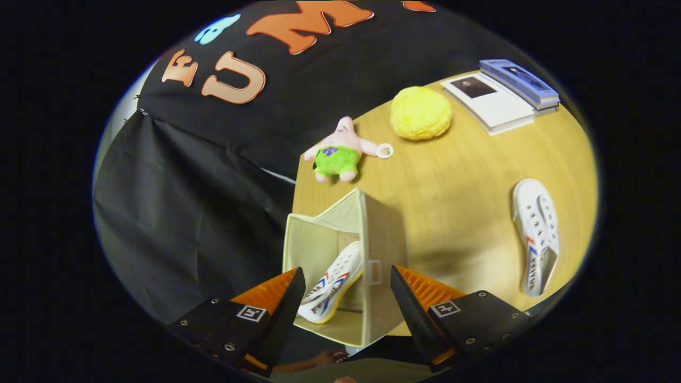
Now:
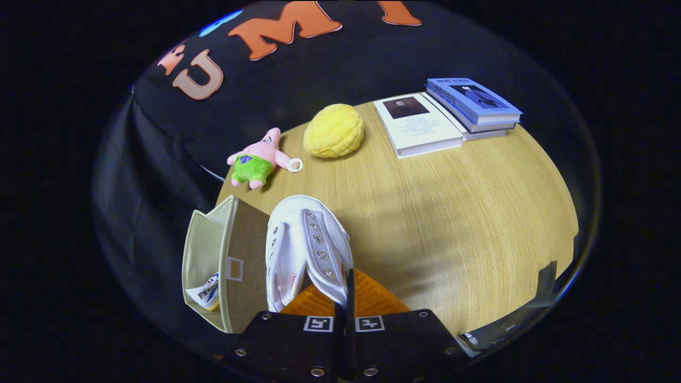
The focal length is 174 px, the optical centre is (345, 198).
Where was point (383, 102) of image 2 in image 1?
[450, 83]
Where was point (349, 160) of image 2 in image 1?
[443, 140]
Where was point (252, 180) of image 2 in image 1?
[343, 172]
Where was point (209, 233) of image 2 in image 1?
[308, 236]
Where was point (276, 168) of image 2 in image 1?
[363, 156]
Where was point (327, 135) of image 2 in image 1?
[424, 117]
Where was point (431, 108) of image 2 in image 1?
[496, 88]
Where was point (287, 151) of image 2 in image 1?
[367, 138]
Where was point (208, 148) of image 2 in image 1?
[266, 150]
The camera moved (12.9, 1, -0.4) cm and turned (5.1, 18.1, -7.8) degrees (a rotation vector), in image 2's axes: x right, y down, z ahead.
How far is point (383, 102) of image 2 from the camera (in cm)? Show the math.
Match in image 1: (450, 83)
Lens distortion: too large to triangulate
Depth ≈ 49.8 cm
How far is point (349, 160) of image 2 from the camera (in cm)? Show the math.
Match in image 1: (443, 140)
Lens distortion: too large to triangulate
Depth ≈ 44.8 cm
